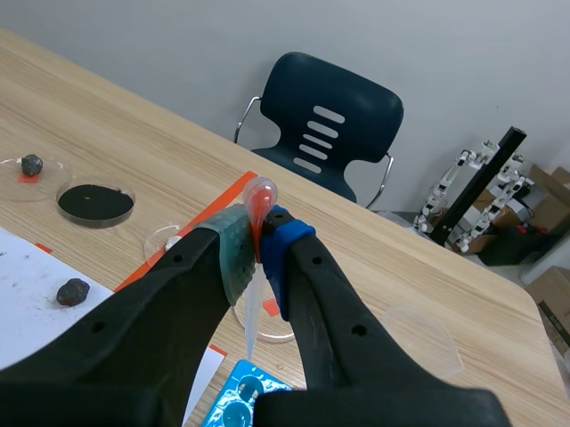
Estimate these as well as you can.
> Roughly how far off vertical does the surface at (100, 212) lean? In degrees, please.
85
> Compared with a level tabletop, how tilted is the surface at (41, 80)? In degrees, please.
0
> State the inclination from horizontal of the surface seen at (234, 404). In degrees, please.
6
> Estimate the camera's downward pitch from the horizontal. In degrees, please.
37
